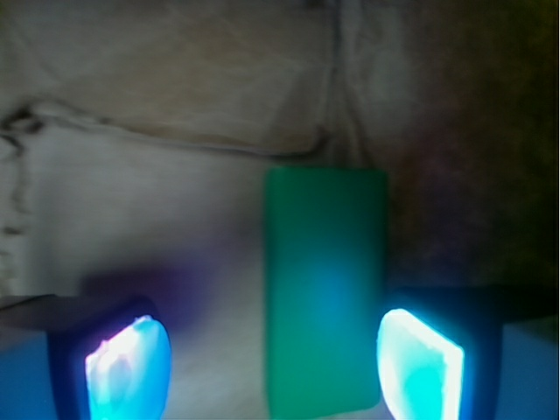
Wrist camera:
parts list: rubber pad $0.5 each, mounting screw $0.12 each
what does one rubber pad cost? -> $0.5
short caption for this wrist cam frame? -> Green block below a lit gripper
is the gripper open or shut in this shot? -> open
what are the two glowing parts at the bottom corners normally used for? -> They're gripper fingers, used to grasp and hold objects.
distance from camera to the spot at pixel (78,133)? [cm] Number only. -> 7.4
